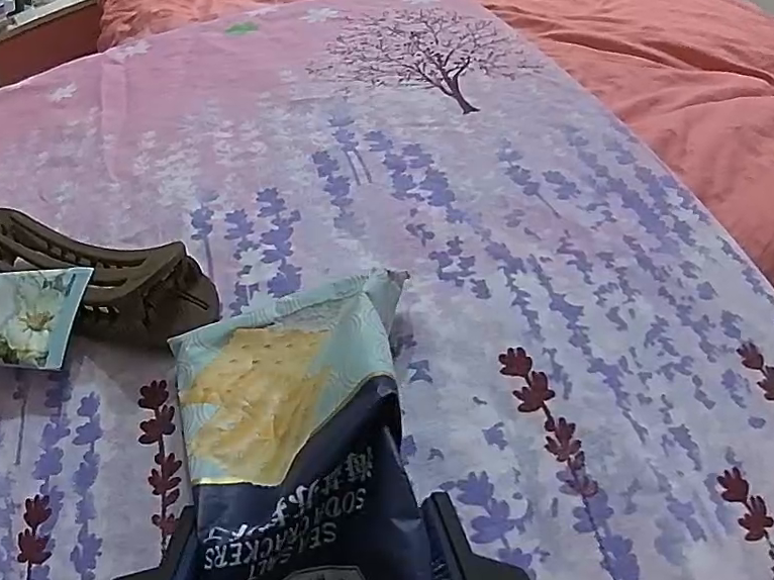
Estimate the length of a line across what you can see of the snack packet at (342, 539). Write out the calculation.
True size ≈ 3.9 cm
Edge pixels: (201, 551), (425, 533)
Size in the image = √((425 - 201)² + (551 - 533)²) = 225 px
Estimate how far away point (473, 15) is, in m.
0.307
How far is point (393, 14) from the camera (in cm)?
31.9
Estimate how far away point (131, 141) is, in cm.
25.7
